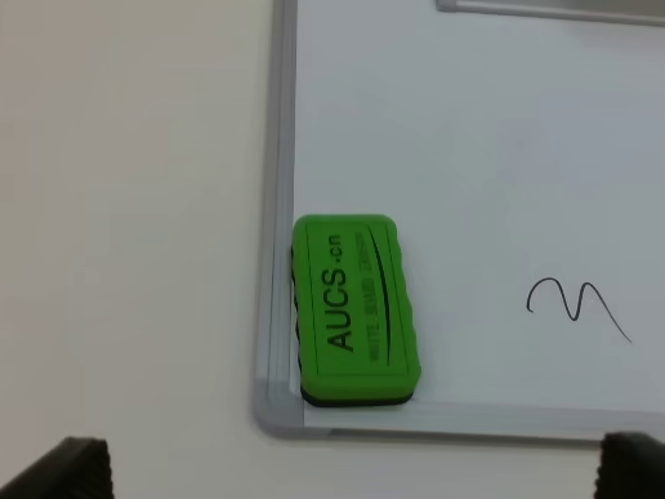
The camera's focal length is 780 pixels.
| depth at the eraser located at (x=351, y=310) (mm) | 402 |
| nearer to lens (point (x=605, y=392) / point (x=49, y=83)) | point (x=605, y=392) |
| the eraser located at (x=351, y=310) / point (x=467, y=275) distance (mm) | 86 |
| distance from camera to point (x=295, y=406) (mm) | 389 |
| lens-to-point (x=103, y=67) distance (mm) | 526 |
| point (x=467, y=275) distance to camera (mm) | 452 |
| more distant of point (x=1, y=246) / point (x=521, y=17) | point (x=521, y=17) |
